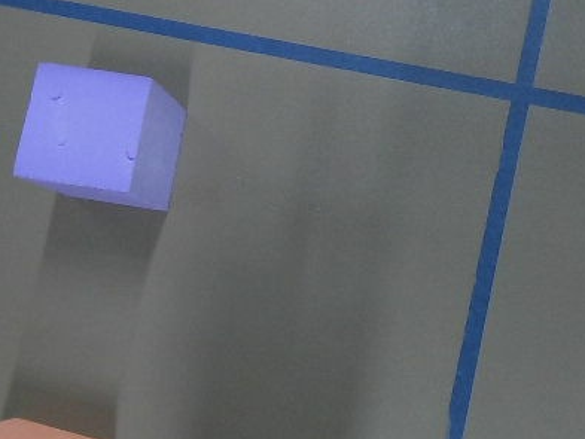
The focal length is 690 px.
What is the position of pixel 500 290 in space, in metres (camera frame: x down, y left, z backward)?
(0.039, -0.113, -0.368)

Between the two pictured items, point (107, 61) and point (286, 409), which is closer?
point (286, 409)

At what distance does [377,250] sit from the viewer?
0.380 metres

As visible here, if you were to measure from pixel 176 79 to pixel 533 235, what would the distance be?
22.4cm

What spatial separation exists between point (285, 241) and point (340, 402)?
9.3cm

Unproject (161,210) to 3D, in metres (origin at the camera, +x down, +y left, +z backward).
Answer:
(-0.005, 0.075, -0.400)

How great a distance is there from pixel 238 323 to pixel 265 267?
35 millimetres

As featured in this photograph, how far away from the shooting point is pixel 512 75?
0.382m

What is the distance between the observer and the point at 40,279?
404mm

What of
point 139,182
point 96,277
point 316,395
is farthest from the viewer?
point 96,277

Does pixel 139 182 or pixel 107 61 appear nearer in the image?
pixel 139 182

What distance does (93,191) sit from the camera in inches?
14.01

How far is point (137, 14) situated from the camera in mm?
418

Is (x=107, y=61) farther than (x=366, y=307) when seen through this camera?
Yes

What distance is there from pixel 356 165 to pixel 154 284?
0.133 meters

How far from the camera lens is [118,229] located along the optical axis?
402 millimetres

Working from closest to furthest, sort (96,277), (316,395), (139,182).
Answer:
(139,182), (316,395), (96,277)

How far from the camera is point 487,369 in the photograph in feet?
1.194

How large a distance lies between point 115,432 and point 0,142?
0.183 metres

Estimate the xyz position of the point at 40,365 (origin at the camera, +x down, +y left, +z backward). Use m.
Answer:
(0.082, 0.142, -0.397)

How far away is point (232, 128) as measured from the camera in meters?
0.400

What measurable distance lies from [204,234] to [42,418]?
13.7 centimetres

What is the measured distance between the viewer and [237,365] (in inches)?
15.05
